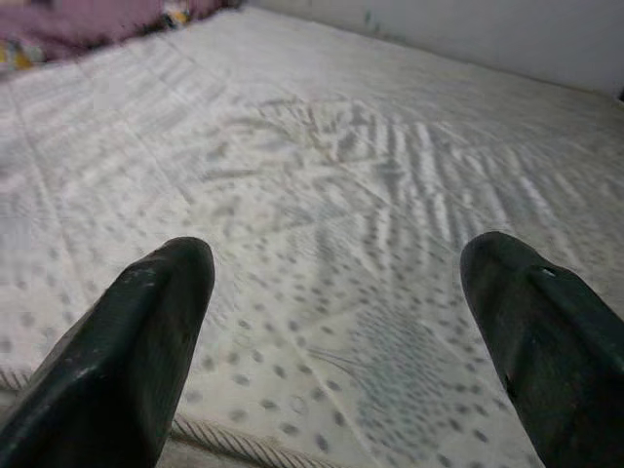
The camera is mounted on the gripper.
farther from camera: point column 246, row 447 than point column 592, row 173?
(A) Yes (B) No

B

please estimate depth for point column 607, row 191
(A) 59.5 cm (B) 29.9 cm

A

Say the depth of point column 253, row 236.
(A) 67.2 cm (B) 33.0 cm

B

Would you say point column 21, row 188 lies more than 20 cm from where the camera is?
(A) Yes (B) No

A

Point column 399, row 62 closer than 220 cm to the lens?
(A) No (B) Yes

B

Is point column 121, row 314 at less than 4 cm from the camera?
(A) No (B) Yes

A

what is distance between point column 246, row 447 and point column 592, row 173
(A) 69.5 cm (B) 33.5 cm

A

